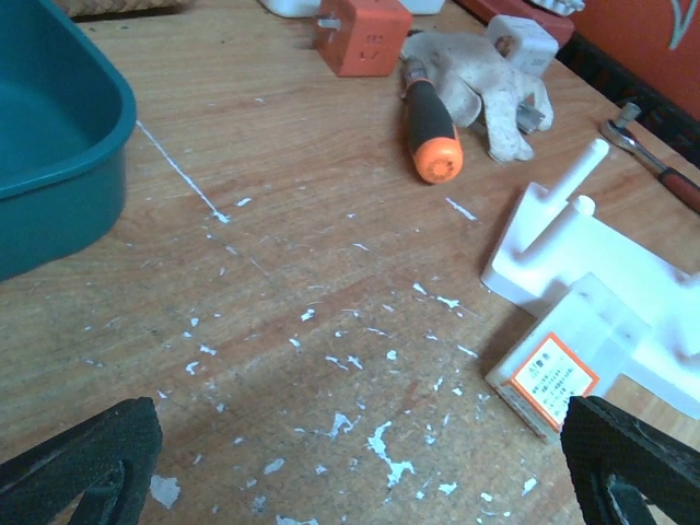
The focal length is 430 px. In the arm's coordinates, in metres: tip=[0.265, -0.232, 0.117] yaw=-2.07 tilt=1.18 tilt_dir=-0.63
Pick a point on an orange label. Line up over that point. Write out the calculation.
Orange label: at (552, 374)
Going straight down, the gripper lands at: (287, 511)
Offset right in the picture ≈ 0.128 m
Offset up in the picture ≈ 0.065 m
Picture right, in the arm's axes = (cos(yaw), sin(yaw)) = (cos(-2.07), sin(-2.07)) = (-0.479, -0.878)
Picture up, in the arm's axes = (-sin(yaw), cos(yaw)) = (0.878, -0.479)
Move = offset right × picture right + offset up × picture up = 0.128 × (-0.479, -0.878) + 0.065 × (0.878, -0.479) = (-0.004, -0.144) m
Target = tip + move = (0.265, -0.232) + (-0.004, -0.144) = (0.261, -0.376) m
Length of the move = √((-0.004)² + (-0.144)²) = 0.144 m
Already lined up (within 0.02 m)? 0.144 ≥ 0.02, so no
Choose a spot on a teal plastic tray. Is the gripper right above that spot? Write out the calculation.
Teal plastic tray: at (67, 103)
Going straight down, the gripper lands at: (287, 511)
Offset right in the picture ≈ -0.151 m
Offset up in the picture ≈ 0.189 m
Picture right, in the arm's axes = (cos(yaw), sin(yaw)) = (cos(-2.07), sin(-2.07)) = (-0.479, -0.878)
Picture up, in the arm's axes = (-sin(yaw), cos(yaw)) = (0.878, -0.479)
Move = offset right × picture right + offset up × picture up = -0.151 × (-0.479, -0.878) + 0.189 × (0.878, -0.479) = (0.238, 0.042) m
Target = tip + move = (0.265, -0.232) + (0.238, 0.042) = (0.503, -0.190) m
Length of the move = √(0.238² + 0.042²) = 0.242 m
Lined up (within 0.02 m)? 0.242 ≥ 0.02, so no
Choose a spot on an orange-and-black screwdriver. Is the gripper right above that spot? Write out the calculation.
Orange-and-black screwdriver: at (433, 139)
Going straight down, the gripper lands at: (287, 511)
Offset right in the picture ≈ 0.071 m
Offset up in the picture ≈ 0.225 m
Picture right, in the arm's axes = (cos(yaw), sin(yaw)) = (cos(-2.07), sin(-2.07)) = (-0.479, -0.878)
Picture up, in the arm's axes = (-sin(yaw), cos(yaw)) = (0.878, -0.479)
Move = offset right × picture right + offset up × picture up = 0.071 × (-0.479, -0.878) + 0.225 × (0.878, -0.479) = (0.164, -0.170) m
Target = tip + move = (0.265, -0.232) + (0.164, -0.170) = (0.429, -0.402) m
Length of the move = √(0.164² + (-0.170)²) = 0.236 m
Lined up (within 0.02 m)? 0.236 ≥ 0.02, so no
